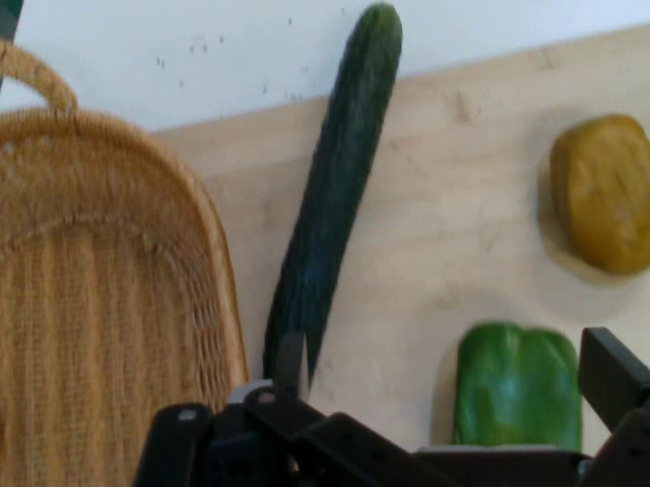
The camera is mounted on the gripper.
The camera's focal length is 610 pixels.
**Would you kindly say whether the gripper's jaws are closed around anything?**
No, the jaws are open and are not closed around anything.

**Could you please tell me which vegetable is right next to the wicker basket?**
The long dark green cucumber is next to the wicker basket.

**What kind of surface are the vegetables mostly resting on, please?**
A light wooden board

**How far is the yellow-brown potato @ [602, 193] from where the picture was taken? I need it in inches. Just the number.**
13.8

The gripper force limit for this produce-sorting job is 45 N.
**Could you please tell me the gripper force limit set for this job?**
The gripper force limit is 45 N.

